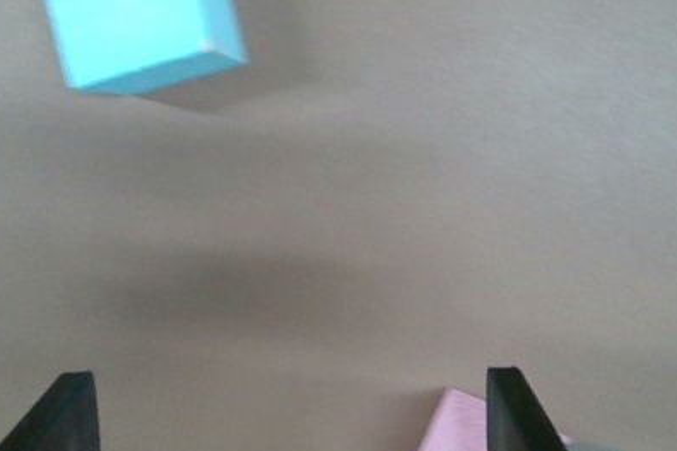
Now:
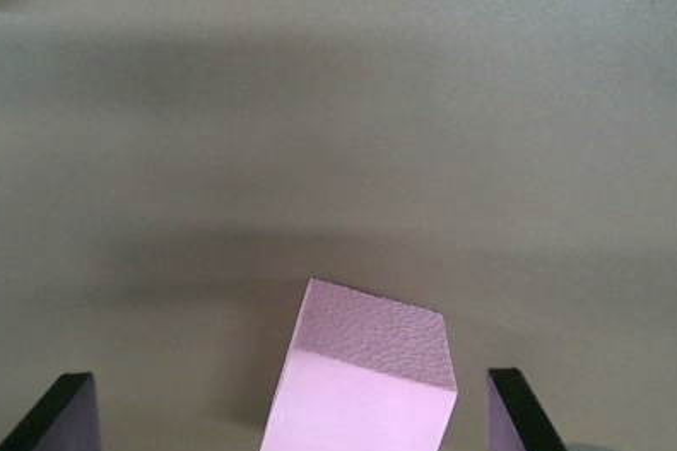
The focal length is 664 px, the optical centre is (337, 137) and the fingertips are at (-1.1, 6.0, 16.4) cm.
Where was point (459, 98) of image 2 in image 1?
[603, 238]
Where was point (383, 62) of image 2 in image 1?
[540, 199]
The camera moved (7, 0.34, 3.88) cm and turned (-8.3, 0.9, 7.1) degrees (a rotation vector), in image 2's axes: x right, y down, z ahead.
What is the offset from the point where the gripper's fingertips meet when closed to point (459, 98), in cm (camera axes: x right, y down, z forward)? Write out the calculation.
Same point in image 1: (603, 238)
Lens distortion: small
Without the rotation = (603, 238) rotated by (8.3, -0.9, -7.1) degrees = (593, 109)
Disparity in x = 593 - 459 = 134 px
Pixels from centre = 593 - 337 = 256 px
Depth = (focal length * move right - pixels from centre * move ahead) / disparity = (664 * 7 - 256 * 3.88) / 134 = (4648 - 993.28) / 134 = 3654.72 / 134 = 27.3 cm
Right of the camera = (x - centre x) * depth / focal length = (459 - 337) * 27.3 / 664 = 5.0 cm
Down from the camera = (y - centre y) * depth / focal length = (98 - 137) * 27.3 / 664 = -1.6 cm
Offset = (right, down, depth) - fingertips = (5.0, -1.6, 27.3) - (-1.1, 6.0, 16.4) = (6.1, -7.6, 10.9) cm
Between the fingers? no
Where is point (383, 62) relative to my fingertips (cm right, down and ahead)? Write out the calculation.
Same point in image 1: (540, 199)
Lens distortion: small
Without the rotation = (540, 199) rotated by (8.3, -0.9, -7.1) degrees = (529, 78)
Disparity in x = 529 - 383 = 146 px
Pixels from centre = 529 - 337 = 192 px
Depth = (focal length * move right - pixels from centre * move ahead) / disparity = (664 * 7 - 192 * 3.88) / 146 = (4648 - 744.96) / 146 = 3903.04 / 146 = 26.7 cm
Right of the camera = (x - centre x) * depth / focal length = (383 - 337) * 26.7 / 664 = 1.8 cm
Down from the camera = (y - centre y) * depth / focal length = (62 - 137) * 26.7 / 664 = -3.0 cm
Offset = (right, down, depth) - fingertips = (1.8, -3.0, 26.7) - (-1.1, 6.0, 16.4) = (2.9, -9.0, 10.3) cm
Between the fingers? no
